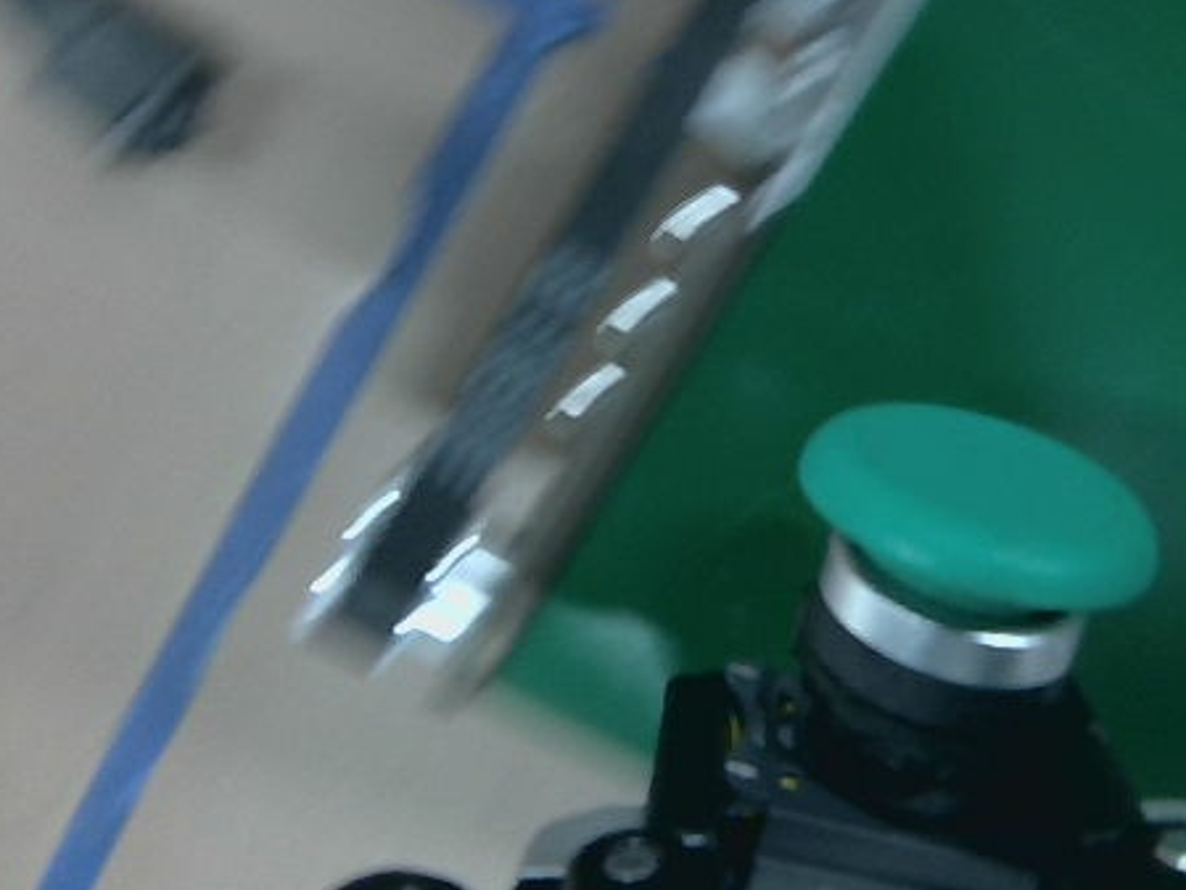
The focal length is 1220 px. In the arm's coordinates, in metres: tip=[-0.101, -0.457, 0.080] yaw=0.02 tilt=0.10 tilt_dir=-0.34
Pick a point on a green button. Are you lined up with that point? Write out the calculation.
Green button: pixel (968, 505)
Going straight down, the gripper lands at: (868, 750)
Error right in the picture ≈ 0.007 m
Error up in the picture ≈ 0.041 m
Picture right, in the arm's axes = (cos(yaw), sin(yaw)) = (cos(0.02), sin(0.02)) = (1.000, 0.020)
Picture up, in the arm's axes = (-sin(yaw), cos(yaw)) = (-0.020, 1.000)
Move = error right × picture right + error up × picture up = 0.007 × (1.000, 0.020) + 0.041 × (-0.020, 1.000) = (0.006, 0.041) m
Target = tip + move = (-0.101, -0.457) + (0.006, 0.041) = (-0.095, -0.416) m
Distance to move = √(0.006² + 0.041²) = 0.041 m
Lined up (within 0.02 m)? 0.041 ≥ 0.02, so no
